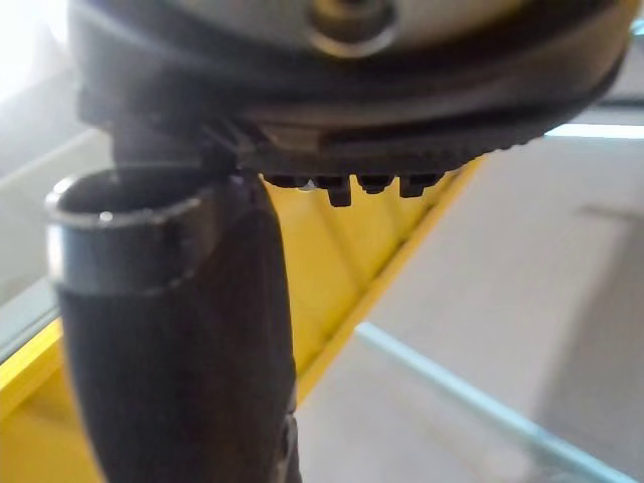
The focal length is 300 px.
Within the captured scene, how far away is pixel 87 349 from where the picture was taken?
0.051 meters

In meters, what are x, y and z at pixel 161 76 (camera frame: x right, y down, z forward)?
(-0.026, -0.027, 0.047)

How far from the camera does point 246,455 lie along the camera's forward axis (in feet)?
0.208

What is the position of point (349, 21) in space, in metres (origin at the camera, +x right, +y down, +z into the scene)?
(0.004, -0.044, 0.059)

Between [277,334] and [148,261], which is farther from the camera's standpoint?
[277,334]

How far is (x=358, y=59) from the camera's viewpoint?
0.149ft

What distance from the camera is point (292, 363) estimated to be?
0.306ft

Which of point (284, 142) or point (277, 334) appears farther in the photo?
point (277, 334)

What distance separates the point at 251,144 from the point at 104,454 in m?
0.060

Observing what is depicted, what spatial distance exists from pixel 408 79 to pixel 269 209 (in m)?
0.038

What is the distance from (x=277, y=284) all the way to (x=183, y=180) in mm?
32

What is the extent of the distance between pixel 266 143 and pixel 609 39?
0.196 feet

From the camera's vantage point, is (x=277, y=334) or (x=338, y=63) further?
(x=277, y=334)

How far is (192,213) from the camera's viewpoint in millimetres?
51

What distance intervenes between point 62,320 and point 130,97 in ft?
0.129

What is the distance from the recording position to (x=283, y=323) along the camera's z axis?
82mm

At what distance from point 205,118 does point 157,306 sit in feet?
0.106

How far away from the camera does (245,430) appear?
0.207 feet

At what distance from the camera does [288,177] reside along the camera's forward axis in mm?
76

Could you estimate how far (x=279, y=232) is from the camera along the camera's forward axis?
7.3 cm

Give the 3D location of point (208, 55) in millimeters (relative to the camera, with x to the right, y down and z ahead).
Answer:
(-18, -30, 47)
